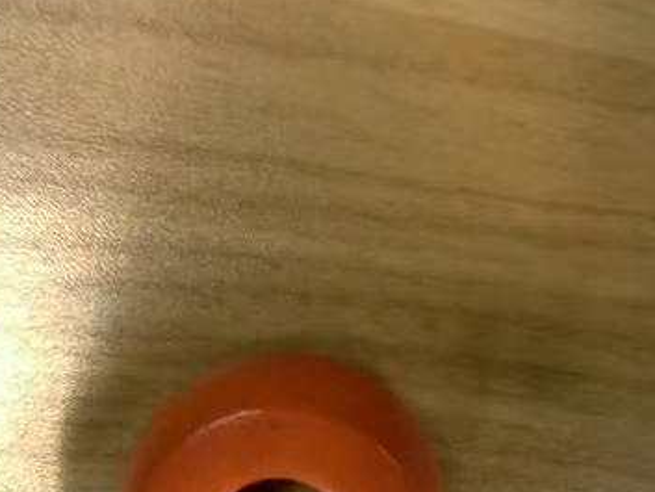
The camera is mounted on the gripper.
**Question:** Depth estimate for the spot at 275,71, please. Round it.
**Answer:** 0.10 m

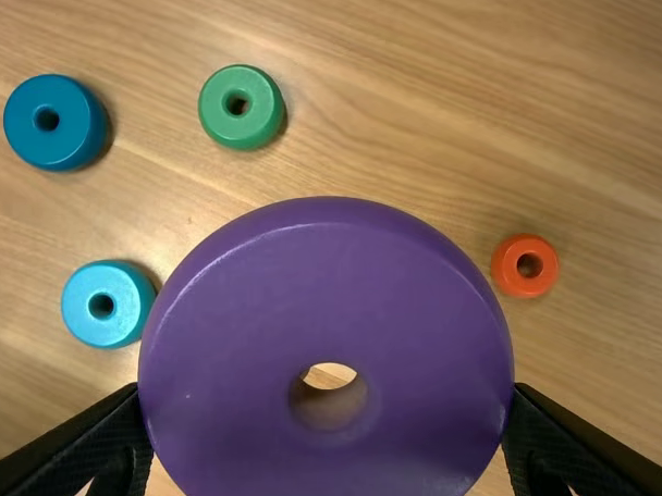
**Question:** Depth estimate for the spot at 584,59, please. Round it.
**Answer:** 0.30 m

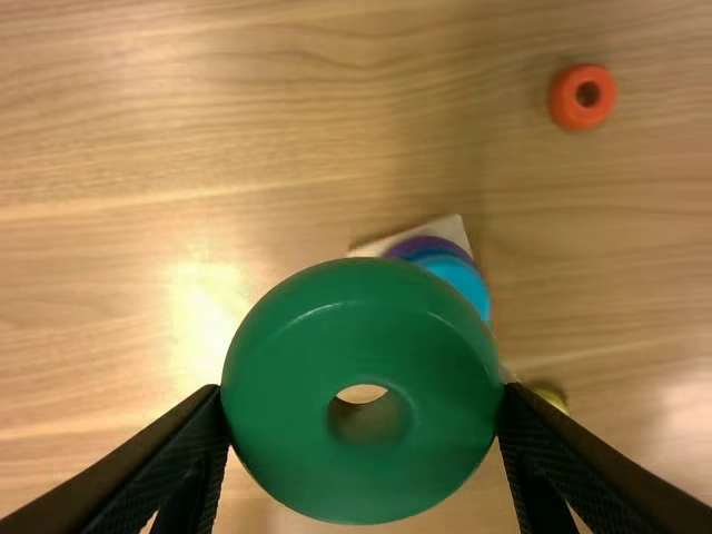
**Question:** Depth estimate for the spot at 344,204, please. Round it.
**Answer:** 0.31 m

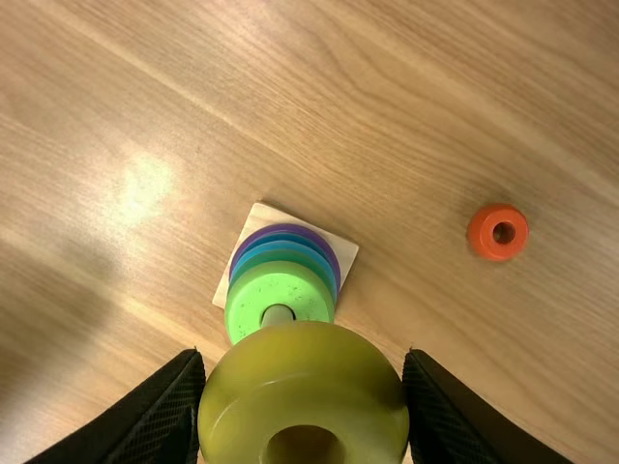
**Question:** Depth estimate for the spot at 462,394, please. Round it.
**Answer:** 0.07 m

